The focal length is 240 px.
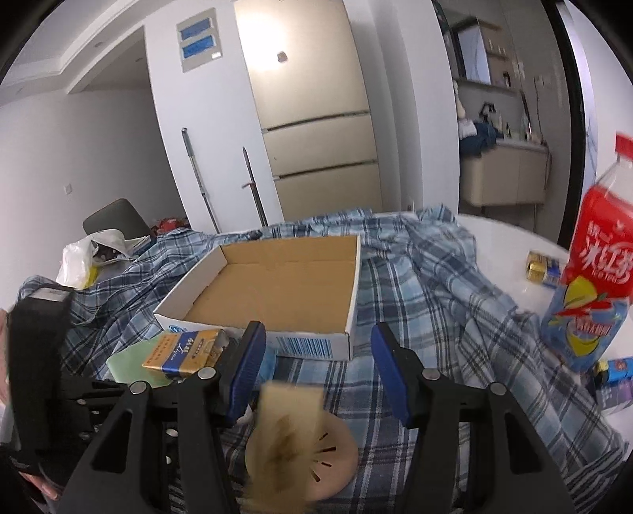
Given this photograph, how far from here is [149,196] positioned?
2590mm

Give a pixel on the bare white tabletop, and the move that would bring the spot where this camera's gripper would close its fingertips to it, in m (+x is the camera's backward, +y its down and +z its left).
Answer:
[510,241], offset (-0.190, -0.075, -0.334)

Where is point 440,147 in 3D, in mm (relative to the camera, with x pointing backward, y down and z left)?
(-1060, -619, -659)

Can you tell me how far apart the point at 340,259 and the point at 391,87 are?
4.832 ft

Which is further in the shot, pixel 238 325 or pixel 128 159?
pixel 128 159

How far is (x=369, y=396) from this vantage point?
6.98 inches

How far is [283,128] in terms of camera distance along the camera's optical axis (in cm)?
100.5

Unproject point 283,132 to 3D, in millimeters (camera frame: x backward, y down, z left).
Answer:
(-1013, -617, 151)

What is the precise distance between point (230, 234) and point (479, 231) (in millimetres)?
508

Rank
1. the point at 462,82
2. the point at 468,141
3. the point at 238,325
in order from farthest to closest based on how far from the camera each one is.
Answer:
the point at 462,82 → the point at 468,141 → the point at 238,325

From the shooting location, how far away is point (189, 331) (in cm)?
21.9

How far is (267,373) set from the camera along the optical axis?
7.65 inches

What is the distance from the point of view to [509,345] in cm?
13.8

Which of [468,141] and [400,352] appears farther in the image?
[468,141]

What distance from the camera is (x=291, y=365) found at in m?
0.219

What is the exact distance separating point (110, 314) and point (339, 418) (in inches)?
16.13

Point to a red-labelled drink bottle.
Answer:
(593, 269)

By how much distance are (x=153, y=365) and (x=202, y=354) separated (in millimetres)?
60

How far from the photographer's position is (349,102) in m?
0.919
